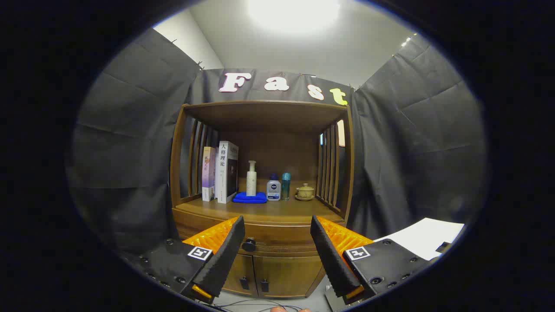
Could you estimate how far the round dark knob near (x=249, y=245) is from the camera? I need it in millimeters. 297mm, roughly.
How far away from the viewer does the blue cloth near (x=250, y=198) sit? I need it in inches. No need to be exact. Roughly 21in from the viewpoint.
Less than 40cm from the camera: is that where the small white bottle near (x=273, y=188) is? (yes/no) no
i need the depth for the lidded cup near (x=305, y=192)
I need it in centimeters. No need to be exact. I'd say 61cm.
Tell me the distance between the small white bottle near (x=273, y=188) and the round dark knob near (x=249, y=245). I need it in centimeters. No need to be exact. Looks like 32cm.
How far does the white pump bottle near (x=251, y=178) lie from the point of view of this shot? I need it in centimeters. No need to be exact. I'd say 60cm.
